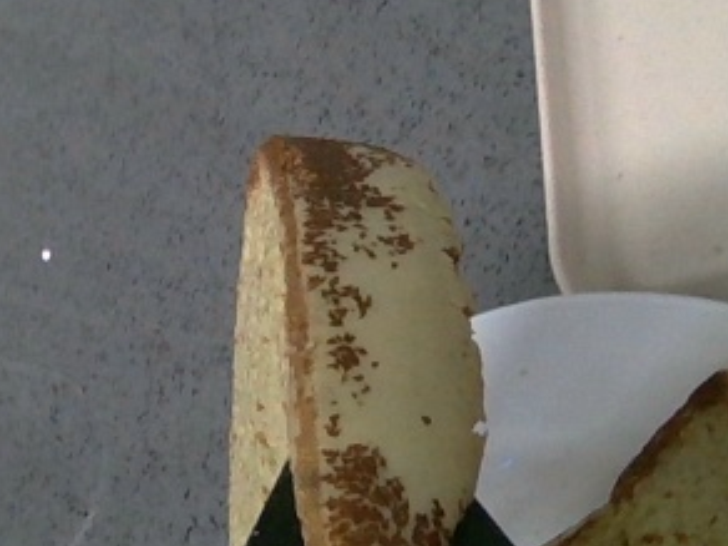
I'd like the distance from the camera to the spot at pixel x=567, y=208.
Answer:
The camera is 26.2cm from the spot at pixel x=567, y=208.
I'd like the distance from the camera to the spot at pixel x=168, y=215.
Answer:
The camera is 38.8cm from the spot at pixel x=168, y=215.
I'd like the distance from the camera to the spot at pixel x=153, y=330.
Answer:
The camera is 37.6cm from the spot at pixel x=153, y=330.
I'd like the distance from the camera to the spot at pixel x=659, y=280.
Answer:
The camera is 24.9cm from the spot at pixel x=659, y=280.
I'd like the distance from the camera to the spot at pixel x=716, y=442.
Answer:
The camera is 18.6cm from the spot at pixel x=716, y=442.
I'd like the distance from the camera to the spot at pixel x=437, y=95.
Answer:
The camera is 31.4cm from the spot at pixel x=437, y=95.
